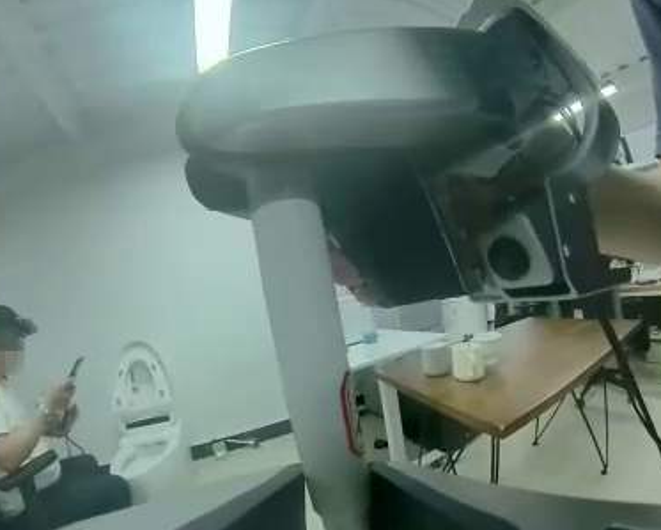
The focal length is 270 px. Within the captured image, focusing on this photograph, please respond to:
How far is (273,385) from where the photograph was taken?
6.257ft

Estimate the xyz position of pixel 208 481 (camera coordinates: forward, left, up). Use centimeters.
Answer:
(128.8, 82.7, -137.3)

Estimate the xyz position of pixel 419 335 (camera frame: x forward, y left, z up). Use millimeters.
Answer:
(1284, -455, -352)

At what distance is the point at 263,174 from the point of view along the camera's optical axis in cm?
9.6

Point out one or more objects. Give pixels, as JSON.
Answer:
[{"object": "pale handle", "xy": [311, 392]}]

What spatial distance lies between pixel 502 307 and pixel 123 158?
12.912 ft

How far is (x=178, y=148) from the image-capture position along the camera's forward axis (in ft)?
6.592

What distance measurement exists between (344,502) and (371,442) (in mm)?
1888

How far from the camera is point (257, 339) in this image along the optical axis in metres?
1.937

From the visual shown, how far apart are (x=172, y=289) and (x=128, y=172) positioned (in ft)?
3.351

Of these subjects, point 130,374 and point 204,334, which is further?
point 204,334

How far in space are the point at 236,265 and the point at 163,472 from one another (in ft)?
4.812

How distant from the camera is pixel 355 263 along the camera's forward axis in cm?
12.1

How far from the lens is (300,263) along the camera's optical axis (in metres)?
0.093

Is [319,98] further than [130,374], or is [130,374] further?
[130,374]

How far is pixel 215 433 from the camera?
166.8 centimetres

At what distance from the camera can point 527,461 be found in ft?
3.155

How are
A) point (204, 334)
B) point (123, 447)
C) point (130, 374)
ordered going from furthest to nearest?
point (204, 334), point (130, 374), point (123, 447)
